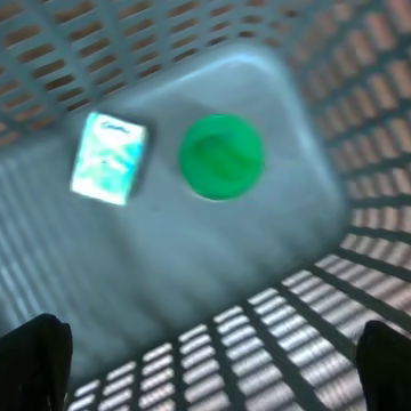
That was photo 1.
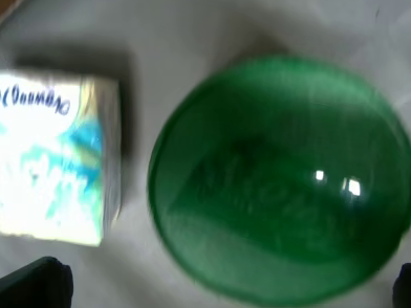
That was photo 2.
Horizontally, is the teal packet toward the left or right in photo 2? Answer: left
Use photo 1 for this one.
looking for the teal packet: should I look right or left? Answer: left
